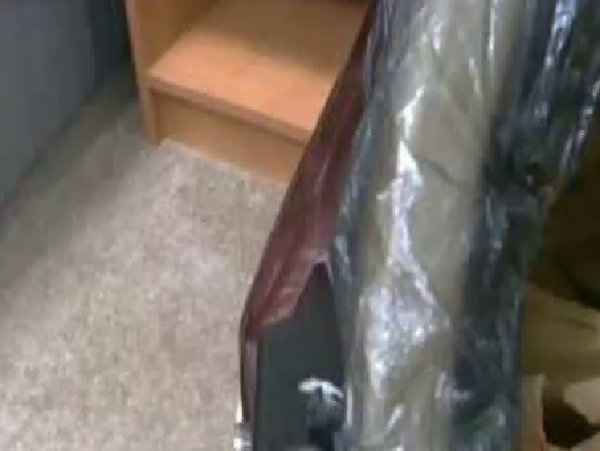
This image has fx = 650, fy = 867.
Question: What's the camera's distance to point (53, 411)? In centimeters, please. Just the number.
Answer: 49.8

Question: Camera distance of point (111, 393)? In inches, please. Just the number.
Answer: 20.0

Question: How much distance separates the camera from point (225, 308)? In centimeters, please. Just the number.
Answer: 56.3

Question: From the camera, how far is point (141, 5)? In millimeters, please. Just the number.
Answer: 640

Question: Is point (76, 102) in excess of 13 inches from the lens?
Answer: Yes.

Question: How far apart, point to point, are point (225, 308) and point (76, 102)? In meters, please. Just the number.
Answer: 0.278

